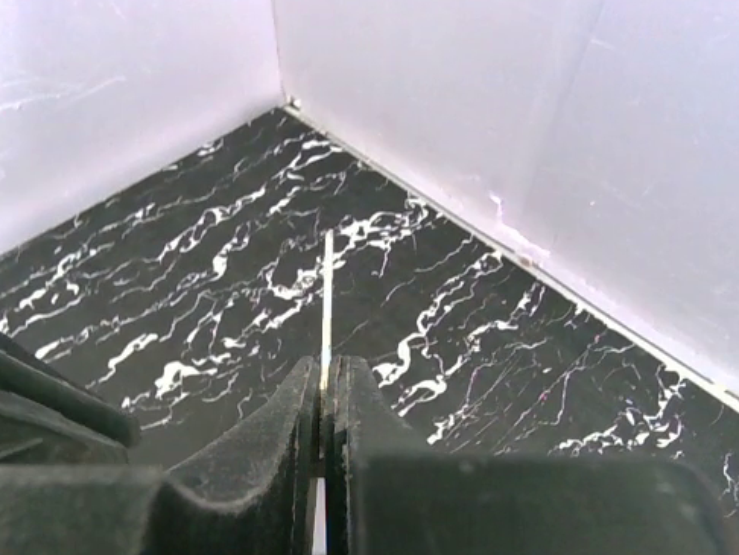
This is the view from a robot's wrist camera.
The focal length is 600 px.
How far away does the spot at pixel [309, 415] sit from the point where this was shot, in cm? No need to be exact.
12 cm

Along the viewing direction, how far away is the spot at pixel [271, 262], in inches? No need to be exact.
25 in

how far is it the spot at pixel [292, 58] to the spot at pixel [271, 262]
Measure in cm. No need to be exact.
31 cm

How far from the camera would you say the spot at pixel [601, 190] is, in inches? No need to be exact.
22 in

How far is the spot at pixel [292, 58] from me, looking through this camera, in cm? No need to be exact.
79 cm

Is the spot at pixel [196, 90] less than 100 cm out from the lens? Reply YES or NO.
YES

